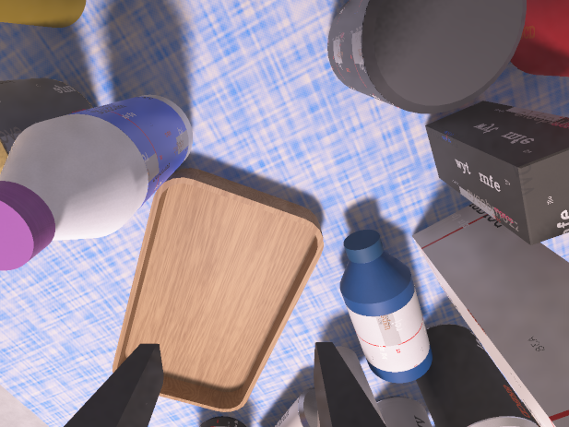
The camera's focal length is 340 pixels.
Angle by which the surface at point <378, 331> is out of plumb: 68 degrees
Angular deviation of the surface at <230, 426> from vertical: 0 degrees
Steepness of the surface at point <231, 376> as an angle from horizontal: 0 degrees
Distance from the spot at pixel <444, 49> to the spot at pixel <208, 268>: 256 millimetres
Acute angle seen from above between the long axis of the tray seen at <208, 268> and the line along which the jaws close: 69 degrees
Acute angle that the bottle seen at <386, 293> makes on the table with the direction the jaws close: 69 degrees
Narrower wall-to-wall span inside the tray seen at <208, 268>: 136 millimetres
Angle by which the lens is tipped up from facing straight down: 24 degrees
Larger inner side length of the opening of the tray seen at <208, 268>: 242 millimetres
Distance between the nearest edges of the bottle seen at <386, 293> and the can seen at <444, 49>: 106 millimetres
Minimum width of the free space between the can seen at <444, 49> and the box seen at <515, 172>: 42 millimetres
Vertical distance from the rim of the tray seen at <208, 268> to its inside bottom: 21 millimetres
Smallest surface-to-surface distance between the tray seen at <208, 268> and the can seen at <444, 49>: 103 millimetres
